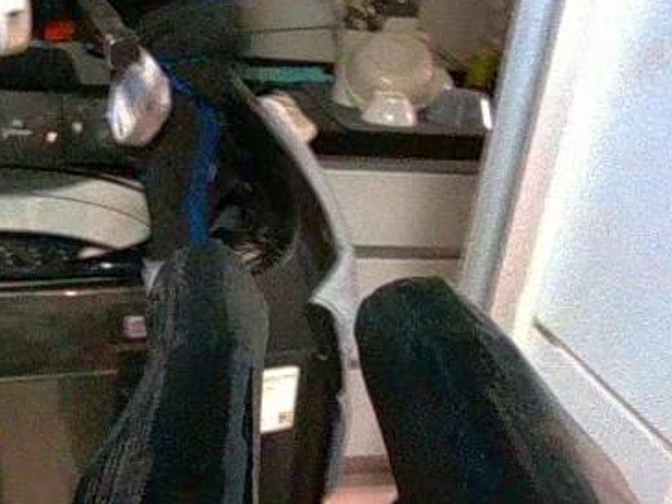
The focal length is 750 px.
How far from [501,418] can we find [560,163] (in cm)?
31.9

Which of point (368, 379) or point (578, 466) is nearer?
point (578, 466)

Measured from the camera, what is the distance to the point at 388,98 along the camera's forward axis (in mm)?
1203

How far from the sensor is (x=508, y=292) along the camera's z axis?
1.317 feet

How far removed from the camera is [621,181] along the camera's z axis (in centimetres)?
33.6

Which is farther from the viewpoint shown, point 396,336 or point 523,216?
point 523,216

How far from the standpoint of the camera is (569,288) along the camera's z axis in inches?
14.60

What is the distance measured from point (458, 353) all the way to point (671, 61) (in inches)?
10.63

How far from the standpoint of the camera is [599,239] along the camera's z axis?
1.145 feet

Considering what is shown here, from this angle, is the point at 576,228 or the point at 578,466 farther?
the point at 576,228

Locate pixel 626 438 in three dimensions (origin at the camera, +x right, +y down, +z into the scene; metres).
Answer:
(0.122, 0.079, 0.330)

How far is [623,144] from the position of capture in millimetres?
335

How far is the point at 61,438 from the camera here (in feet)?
1.399

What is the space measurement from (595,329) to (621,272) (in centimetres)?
3.1

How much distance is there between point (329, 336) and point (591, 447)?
0.403 metres

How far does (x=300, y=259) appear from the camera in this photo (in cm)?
47.1

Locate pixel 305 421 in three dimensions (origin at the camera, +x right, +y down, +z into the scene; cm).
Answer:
(-2.2, 11.0, 48.6)
